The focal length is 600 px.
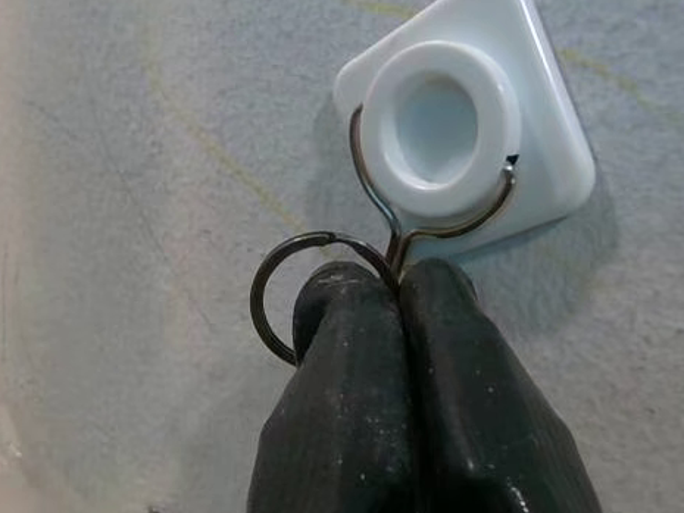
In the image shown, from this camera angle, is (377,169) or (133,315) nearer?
(377,169)

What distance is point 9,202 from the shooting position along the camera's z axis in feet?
0.653

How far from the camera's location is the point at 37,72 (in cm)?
17.4

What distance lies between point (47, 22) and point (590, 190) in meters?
0.152

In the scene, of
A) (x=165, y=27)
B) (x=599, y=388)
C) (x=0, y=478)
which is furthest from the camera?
(x=0, y=478)

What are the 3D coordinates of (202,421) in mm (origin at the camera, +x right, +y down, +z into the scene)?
(-36, 42, 152)

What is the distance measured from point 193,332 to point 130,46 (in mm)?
73

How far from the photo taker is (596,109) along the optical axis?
0.298ft

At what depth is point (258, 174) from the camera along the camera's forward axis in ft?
0.435

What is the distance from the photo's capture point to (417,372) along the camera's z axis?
0.077 m

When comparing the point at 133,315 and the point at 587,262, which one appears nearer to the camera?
the point at 587,262

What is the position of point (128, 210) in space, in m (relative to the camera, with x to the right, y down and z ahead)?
(-0.057, -0.012, 0.159)

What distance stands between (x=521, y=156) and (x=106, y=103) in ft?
0.370

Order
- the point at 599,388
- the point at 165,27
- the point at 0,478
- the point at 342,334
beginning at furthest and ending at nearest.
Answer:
1. the point at 0,478
2. the point at 165,27
3. the point at 599,388
4. the point at 342,334

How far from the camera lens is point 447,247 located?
106 mm

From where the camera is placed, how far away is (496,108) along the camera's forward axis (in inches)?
3.65

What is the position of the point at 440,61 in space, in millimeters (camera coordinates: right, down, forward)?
(16, -31, 95)

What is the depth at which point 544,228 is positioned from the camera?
3.88 inches

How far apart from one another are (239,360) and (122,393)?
5.4 cm

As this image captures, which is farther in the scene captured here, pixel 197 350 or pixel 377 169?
pixel 197 350

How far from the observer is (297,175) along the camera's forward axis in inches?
4.93

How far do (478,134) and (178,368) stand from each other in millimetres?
102

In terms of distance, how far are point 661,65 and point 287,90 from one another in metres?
0.070
